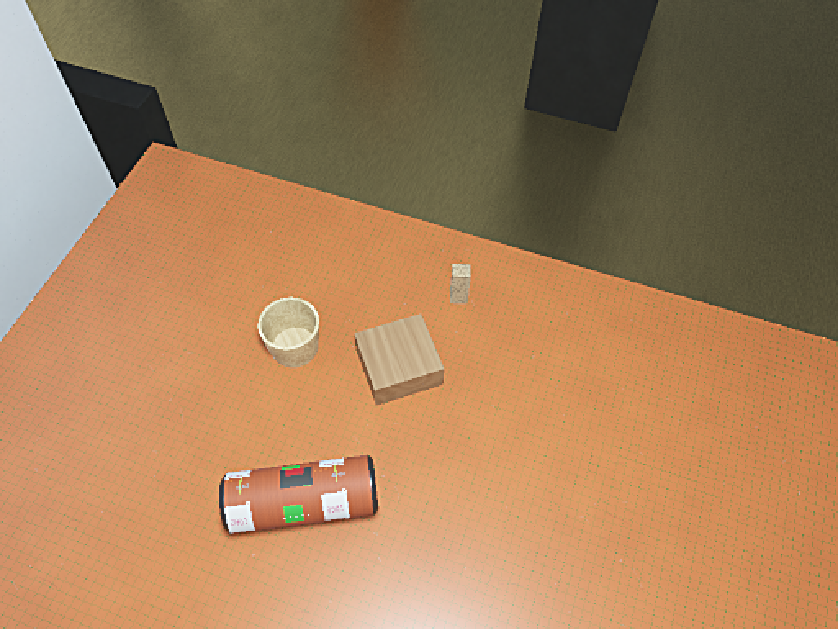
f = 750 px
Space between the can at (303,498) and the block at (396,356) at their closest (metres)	0.064
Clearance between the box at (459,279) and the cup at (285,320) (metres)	0.141
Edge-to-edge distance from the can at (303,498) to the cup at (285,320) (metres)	0.112
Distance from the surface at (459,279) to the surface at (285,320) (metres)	0.184
